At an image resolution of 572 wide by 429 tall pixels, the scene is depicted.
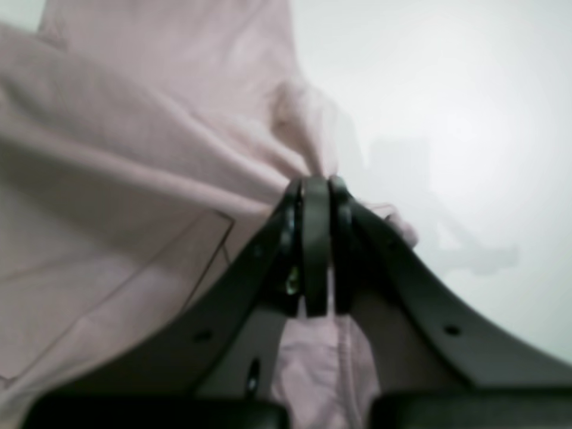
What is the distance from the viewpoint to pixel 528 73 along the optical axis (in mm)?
225

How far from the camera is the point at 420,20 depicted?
9.14 inches

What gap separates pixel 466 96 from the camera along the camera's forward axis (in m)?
0.23

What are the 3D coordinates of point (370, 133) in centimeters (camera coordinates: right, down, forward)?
(6.1, -5.7, 22.6)

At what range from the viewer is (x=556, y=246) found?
21.7cm

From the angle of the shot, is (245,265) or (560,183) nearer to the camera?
(245,265)

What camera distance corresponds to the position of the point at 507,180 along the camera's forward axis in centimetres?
22.0

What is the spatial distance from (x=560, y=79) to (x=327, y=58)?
17.9cm

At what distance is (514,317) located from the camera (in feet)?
0.70

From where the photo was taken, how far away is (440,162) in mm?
222

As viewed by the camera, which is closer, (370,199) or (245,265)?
(245,265)

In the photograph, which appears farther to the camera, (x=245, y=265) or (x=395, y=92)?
(x=395, y=92)

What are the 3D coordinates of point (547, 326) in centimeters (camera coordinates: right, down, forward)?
(18.7, 8.0, 21.2)

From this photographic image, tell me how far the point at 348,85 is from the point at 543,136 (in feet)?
0.49

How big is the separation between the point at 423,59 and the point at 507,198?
0.12m

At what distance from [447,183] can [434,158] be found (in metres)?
0.02

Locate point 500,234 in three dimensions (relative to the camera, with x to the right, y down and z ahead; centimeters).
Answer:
(15.3, 1.4, 21.7)

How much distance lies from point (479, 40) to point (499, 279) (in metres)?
0.18

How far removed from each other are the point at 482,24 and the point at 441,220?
0.15m

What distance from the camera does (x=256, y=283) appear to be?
0.236 ft

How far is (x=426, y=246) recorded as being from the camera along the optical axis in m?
0.22
